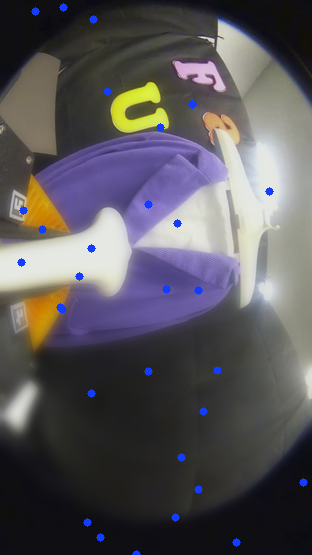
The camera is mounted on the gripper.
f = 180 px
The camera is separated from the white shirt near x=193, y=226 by 274mm.
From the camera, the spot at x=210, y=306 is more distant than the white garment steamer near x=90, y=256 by 188mm.
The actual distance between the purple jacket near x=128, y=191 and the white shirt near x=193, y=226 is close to 131mm.
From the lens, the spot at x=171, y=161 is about 214mm away.
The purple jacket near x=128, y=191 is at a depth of 244mm.
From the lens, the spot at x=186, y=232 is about 277mm away.
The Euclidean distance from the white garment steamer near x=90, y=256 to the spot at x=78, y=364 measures 732mm.
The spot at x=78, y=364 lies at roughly 641mm from the camera.
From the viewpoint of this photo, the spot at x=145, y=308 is 294mm away.
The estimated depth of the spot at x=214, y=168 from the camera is 225mm.
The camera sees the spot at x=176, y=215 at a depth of 268mm.
